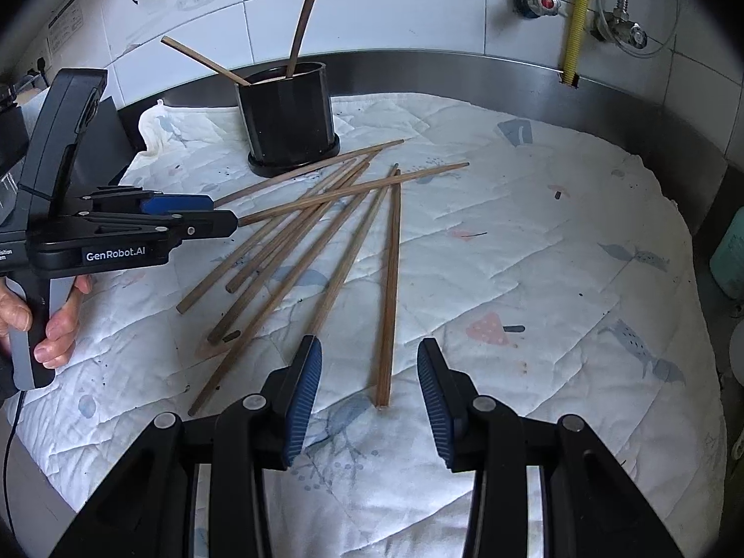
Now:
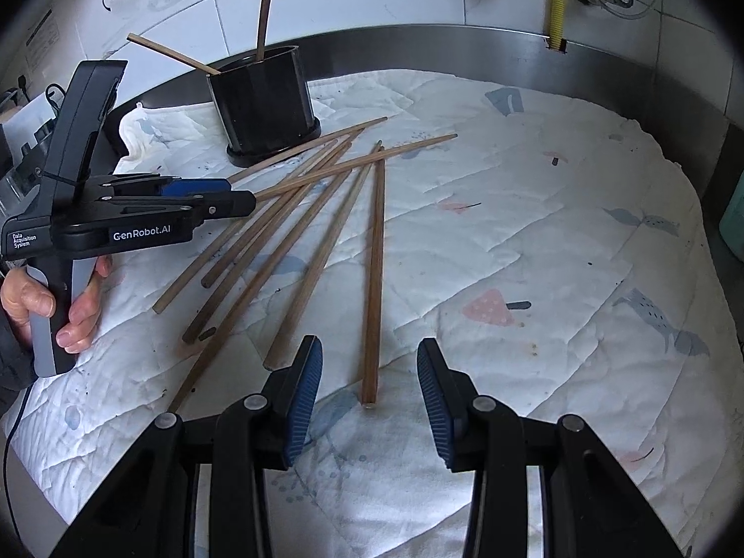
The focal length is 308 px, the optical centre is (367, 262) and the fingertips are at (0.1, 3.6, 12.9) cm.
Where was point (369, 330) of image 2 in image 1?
[384, 342]
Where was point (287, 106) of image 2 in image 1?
[310, 121]
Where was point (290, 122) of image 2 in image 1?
[312, 137]
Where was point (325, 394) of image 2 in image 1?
[341, 396]
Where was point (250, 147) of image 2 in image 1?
[272, 158]
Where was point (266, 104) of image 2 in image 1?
[292, 119]
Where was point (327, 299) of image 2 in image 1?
[346, 312]
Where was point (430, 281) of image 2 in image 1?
[438, 302]
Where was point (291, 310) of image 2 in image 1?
[314, 321]
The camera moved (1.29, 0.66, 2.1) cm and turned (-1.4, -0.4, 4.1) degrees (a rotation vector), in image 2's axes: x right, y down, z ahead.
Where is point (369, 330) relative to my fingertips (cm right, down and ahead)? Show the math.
Match in image 1: (384, 342)
Lens distortion: small
With the camera's turn undone = (384, 342) rotated by (1.4, 0.4, -4.1) degrees = (391, 333)
Disparity in x = 391 - 369 = 22 px
Pixels from centre = 391 - 367 = 24 px
Depth = (focal length × move right - pixels from centre × move ahead) / disparity = (308 × 1.29 - 24 × 2.1) / 22 = (397.32 - 50.4) / 22 = 346.92 / 22 = 15.8 cm
Right of the camera = (x - centre x) × depth / focal length = (369 - 367) × 15.8 / 308 = 0.1 cm
Down from the camera = (y - centre y) × depth / focal length = (330 - 262) × 15.8 / 308 = 3.5 cm
From the fingertips = (right, down, depth) - fingertips = (0.1, 3.5, 15.8) - (0.1, 3.6, 12.9) = (0.0, -0.1, 2.9) cm
Between the fingers? no
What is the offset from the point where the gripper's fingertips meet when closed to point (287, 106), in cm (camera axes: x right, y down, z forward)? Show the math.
Match in image 1: (310, 121)
Lens distortion: too large to triangulate
Depth by eye ≈ 27.1 cm
Right of the camera ≈ -8.0 cm
Down from the camera ≈ -15.6 cm
From the fingertips = (right, down, depth) - fingertips = (-8.0, -15.6, 27.1) - (0.1, 3.6, 12.9) = (-8.1, -19.2, 14.2) cm
Between the fingers? no
